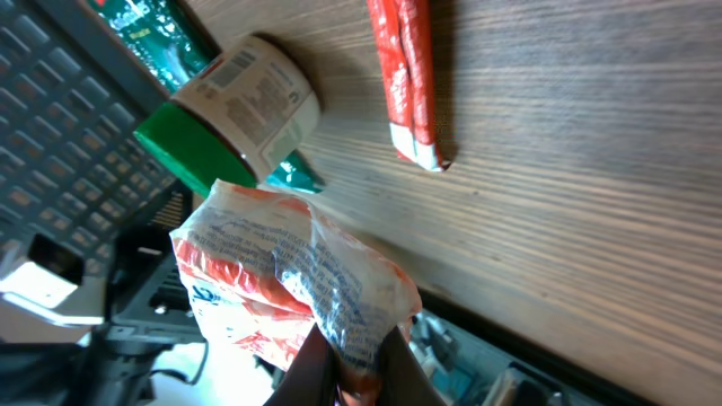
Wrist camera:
Query: Say the depth of the surface at (601, 19).
(A) 9cm (B) 3cm (C) 17cm (D) 5cm
Result: A
Query: Judging by depth only, is the surface at (140, 368) nearer to the viewer than the surface at (147, 103)?
(A) Yes (B) No
Result: A
Query: What's the depth of the surface at (692, 273) in this frame?
(A) 26cm (B) 14cm (C) 7cm (D) 4cm
Result: B
